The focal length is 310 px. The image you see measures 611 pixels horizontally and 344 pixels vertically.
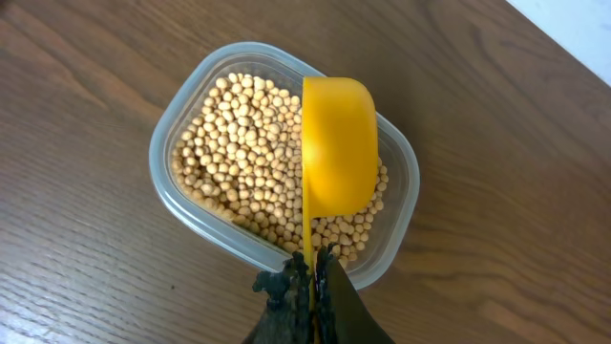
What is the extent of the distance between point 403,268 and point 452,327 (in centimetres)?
7.9

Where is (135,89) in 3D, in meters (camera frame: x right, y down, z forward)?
(-0.127, -0.061, 0.233)

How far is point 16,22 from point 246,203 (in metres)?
0.206

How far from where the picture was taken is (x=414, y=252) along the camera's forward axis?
0.293 metres

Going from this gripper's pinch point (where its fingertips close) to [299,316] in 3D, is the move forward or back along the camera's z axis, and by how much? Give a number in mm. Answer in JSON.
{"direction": "back", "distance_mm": 29}

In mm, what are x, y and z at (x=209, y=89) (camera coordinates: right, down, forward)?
(-56, -49, 187)

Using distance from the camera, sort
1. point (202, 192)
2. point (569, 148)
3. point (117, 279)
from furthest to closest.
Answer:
point (569, 148), point (117, 279), point (202, 192)

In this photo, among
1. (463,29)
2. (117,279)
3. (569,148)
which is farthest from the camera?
(569,148)

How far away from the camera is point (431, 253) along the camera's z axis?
29.9 cm

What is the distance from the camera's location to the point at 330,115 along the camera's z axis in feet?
0.384

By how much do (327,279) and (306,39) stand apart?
0.257 metres

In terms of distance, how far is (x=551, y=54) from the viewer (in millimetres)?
403

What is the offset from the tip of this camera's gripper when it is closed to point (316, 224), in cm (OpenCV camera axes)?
(1.0, 0.1, 11.3)

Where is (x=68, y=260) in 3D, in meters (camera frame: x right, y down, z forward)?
(-0.156, 0.060, 0.205)

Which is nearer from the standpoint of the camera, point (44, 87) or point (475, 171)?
point (44, 87)

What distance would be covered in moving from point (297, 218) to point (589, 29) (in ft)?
1.419

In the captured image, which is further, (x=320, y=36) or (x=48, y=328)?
(x=320, y=36)

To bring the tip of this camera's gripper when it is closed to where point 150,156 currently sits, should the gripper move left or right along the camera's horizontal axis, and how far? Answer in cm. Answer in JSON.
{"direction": "left", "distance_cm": 8.1}

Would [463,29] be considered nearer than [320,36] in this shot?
No

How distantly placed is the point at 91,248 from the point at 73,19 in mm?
167

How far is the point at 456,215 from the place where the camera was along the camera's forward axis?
316mm

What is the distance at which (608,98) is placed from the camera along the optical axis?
430 millimetres

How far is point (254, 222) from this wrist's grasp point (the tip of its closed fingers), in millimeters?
109

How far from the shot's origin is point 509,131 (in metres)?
0.359

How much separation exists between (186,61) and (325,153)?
0.187 metres

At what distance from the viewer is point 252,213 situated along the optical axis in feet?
0.656

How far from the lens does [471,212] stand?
323 mm
